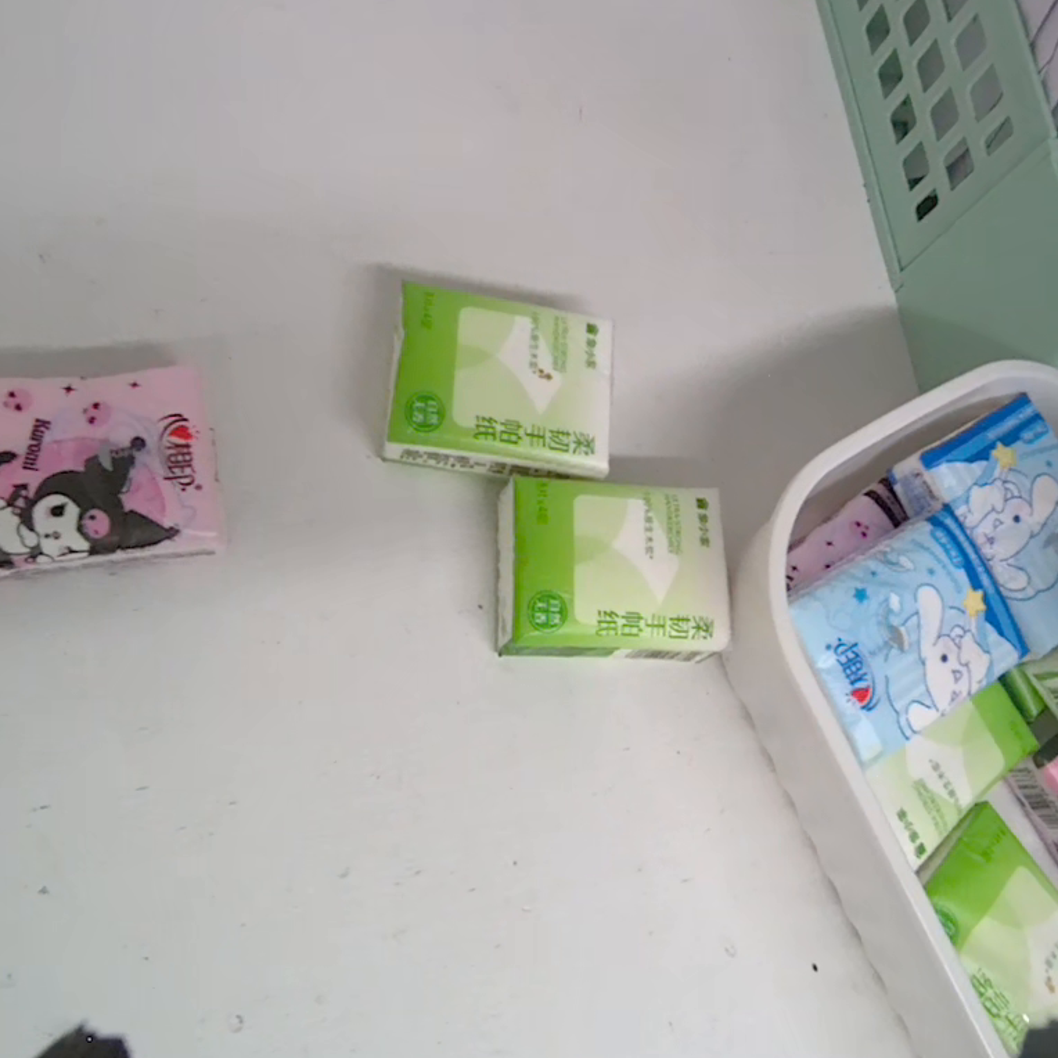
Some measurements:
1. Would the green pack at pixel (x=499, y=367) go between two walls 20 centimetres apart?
Yes.
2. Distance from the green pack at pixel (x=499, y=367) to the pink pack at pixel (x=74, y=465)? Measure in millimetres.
128 millimetres.
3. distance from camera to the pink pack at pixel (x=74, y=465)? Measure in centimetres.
26.1 centimetres.
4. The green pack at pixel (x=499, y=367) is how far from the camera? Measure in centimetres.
30.6 centimetres.
